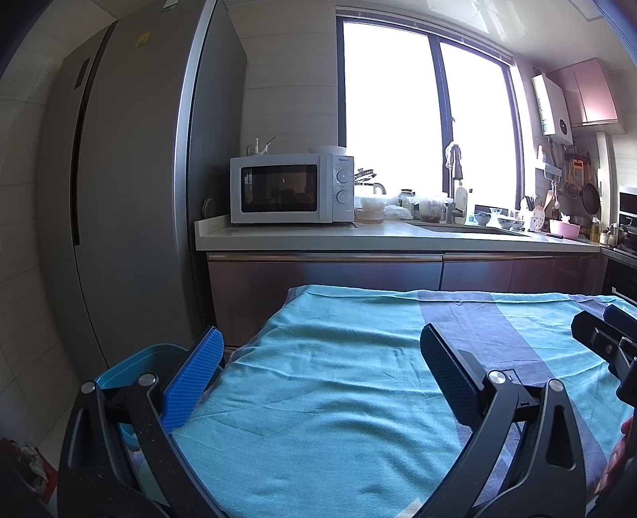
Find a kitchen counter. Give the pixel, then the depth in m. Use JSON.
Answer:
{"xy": [358, 235], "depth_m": 0.683}

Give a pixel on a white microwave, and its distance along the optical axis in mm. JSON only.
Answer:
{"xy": [291, 189], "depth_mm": 836}

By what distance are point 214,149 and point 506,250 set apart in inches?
44.47

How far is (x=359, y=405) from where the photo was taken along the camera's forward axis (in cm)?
20.1

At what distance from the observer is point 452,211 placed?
1151 millimetres

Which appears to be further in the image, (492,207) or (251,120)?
(492,207)

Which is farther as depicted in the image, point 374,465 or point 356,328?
point 356,328

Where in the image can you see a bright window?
[426, 120]

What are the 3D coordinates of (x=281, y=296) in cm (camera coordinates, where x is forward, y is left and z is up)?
(70.3, 11.6, -11.2)

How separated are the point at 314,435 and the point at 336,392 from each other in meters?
0.06

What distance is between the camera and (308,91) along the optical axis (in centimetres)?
106.9

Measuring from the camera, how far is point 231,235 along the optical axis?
68.0 cm

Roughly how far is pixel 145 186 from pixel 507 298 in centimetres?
92.5

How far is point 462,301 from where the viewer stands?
1.364 ft

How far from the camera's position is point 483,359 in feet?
0.82

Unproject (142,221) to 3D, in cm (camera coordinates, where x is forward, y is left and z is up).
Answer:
(54.1, 49.3, 10.0)

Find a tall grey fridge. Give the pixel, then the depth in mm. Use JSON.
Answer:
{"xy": [131, 179], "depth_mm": 512}

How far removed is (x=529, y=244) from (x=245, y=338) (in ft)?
3.65

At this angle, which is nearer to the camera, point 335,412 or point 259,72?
point 335,412

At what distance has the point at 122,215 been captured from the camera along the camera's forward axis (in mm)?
531

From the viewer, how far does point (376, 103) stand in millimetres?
1208

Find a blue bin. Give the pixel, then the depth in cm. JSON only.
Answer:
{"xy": [131, 367], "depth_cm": 28.6}
